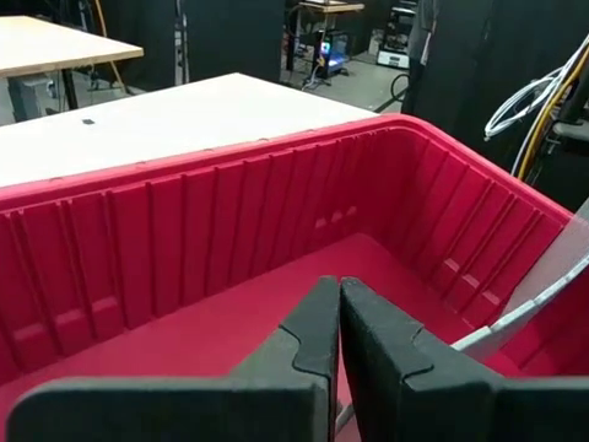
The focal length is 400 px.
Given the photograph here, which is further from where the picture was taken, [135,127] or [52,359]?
[135,127]

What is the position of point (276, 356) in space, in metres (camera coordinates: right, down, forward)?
(-0.003, 0.022, 0.063)

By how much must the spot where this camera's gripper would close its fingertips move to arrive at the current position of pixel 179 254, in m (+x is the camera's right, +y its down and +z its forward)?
(-0.131, 0.015, 0.305)

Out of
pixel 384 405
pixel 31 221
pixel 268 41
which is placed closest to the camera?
pixel 384 405

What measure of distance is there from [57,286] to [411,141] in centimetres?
44.6

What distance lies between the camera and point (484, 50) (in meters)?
1.987

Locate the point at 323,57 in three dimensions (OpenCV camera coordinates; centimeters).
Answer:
(33.8, -192.1, 466.2)

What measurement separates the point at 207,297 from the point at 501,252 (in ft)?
1.186

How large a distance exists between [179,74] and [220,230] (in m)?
3.290

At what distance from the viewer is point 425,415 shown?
50mm

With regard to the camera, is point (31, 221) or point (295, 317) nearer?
point (295, 317)

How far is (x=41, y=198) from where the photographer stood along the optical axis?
288mm

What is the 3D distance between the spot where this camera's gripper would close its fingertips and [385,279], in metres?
0.474

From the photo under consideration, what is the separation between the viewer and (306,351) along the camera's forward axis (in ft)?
0.212

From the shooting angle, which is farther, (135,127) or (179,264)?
(135,127)

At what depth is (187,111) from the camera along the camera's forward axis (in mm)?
1048

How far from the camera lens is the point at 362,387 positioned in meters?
0.087

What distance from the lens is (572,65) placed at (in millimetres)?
1034

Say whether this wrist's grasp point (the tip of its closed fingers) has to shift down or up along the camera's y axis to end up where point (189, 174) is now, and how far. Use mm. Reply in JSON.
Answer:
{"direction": "up", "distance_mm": 61}

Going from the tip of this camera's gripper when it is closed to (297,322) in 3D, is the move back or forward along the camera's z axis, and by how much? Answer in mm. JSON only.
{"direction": "back", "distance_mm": 33}

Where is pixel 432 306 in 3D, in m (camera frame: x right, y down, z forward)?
(0.189, 0.117, 0.538)

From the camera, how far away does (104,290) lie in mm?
379

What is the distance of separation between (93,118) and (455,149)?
82.3 cm

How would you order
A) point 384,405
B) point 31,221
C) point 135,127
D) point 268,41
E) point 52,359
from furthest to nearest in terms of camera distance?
point 268,41
point 135,127
point 52,359
point 31,221
point 384,405

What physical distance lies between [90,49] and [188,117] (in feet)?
2.404

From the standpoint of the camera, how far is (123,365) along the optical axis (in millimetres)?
397

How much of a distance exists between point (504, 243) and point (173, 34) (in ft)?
10.959
